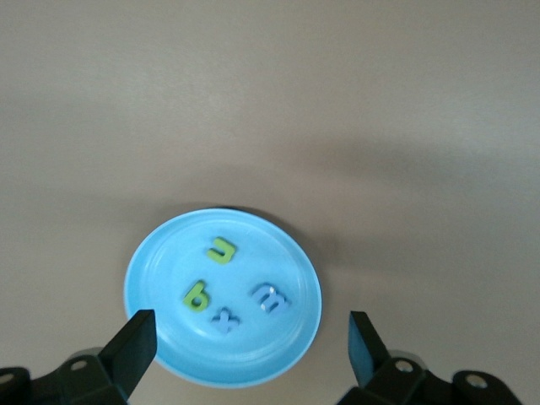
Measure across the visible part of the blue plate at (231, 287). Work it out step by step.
True size ≈ 19.6 cm
Opposite edges: (173, 219), (276, 375)
Size in pixels = √((276 - 173)² + (375 - 219)²) = 187 px
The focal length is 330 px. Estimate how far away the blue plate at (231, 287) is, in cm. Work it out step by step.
Distance from the camera = focal length × true size / size in pixels = 330 × 19.6 / 187 = 34.6 cm
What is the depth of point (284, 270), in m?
0.34
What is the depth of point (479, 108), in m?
0.30
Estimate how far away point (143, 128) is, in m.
0.31
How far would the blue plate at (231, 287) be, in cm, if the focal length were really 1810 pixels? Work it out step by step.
Distance from the camera = focal length × true size / size in pixels = 1810 × 19.6 / 187 = 189.7 cm
